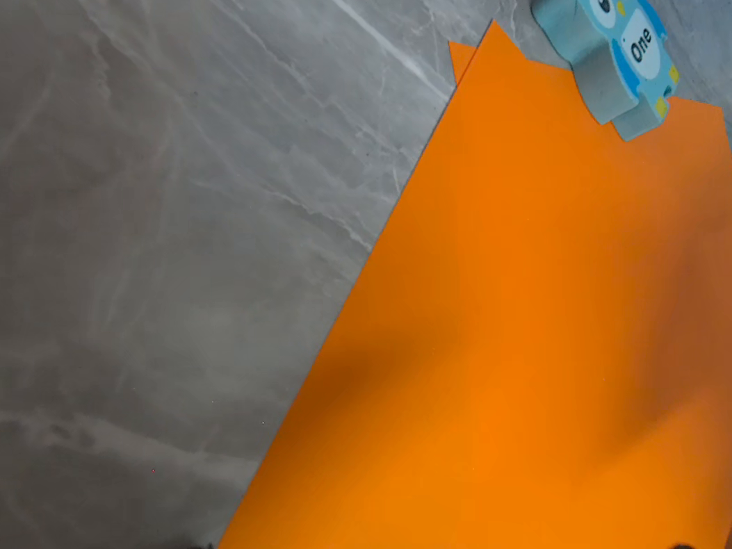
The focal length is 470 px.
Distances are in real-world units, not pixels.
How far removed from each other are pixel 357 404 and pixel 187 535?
4.5 cm

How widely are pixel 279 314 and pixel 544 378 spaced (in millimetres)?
93

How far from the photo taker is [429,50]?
0.511 feet

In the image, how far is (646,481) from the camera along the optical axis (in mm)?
169

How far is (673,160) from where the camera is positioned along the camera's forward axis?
0.722ft

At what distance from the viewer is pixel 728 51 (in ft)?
0.91

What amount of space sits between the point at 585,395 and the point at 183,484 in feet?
0.44

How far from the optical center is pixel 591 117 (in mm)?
193

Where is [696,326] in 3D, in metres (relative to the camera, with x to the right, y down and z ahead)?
(0.163, 0.024, 0.206)

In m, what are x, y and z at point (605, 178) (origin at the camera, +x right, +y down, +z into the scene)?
(0.104, -0.039, 0.190)

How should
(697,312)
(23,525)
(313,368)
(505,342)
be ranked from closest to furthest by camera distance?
(23,525), (313,368), (505,342), (697,312)

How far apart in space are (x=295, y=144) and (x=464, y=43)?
0.254 feet

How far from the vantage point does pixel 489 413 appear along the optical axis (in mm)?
140

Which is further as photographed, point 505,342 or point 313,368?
point 505,342

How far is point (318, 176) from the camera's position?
0.423ft

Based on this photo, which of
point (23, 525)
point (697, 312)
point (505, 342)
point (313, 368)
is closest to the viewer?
point (23, 525)

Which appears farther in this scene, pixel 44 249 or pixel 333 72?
pixel 333 72

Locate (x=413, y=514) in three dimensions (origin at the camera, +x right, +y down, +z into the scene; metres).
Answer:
(0.013, 0.061, 0.123)

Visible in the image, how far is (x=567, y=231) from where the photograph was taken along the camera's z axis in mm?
173

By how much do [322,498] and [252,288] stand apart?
0.165ft

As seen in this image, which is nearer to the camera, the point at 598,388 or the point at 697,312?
the point at 598,388

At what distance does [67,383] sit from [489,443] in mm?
106

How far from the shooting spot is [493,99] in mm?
166
